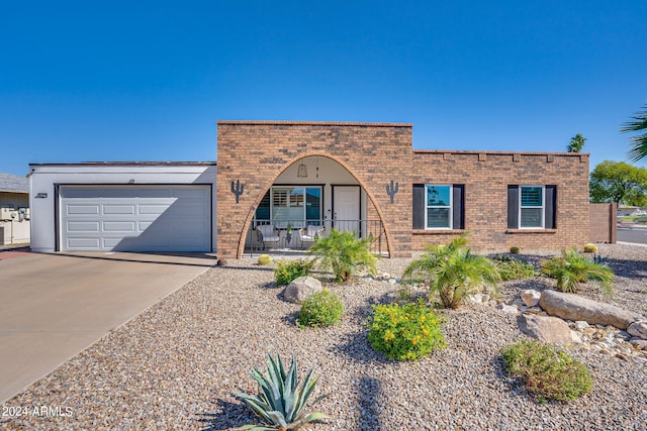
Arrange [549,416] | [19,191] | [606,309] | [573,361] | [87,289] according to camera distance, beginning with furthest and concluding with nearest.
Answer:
[19,191], [87,289], [606,309], [573,361], [549,416]

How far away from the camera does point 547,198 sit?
10922 millimetres

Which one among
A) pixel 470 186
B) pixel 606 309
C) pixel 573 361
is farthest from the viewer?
pixel 470 186

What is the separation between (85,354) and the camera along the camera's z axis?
3391mm

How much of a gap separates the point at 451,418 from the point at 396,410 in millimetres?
441

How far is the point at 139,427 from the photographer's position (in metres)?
2.31

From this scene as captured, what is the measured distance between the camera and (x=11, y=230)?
14.0 meters

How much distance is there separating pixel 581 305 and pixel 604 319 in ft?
1.00

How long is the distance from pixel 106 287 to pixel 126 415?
15.6 feet

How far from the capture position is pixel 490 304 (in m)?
4.95

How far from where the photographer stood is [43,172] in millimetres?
10680

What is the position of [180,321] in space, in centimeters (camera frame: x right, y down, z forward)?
(-207, 153, 429)

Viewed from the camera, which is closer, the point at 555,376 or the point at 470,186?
the point at 555,376

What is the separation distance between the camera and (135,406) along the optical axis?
2.54m

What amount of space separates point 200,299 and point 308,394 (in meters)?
3.47

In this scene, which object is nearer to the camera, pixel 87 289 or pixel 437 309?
pixel 437 309

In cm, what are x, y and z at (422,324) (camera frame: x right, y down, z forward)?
(111, 123, 334)

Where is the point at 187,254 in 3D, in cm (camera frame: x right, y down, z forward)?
(-470, 136, 1024)

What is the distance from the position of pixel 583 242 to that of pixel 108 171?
1769 cm

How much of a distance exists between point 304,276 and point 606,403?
432 cm

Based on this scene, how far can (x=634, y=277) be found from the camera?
665 cm

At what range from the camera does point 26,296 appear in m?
5.63

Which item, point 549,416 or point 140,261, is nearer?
point 549,416
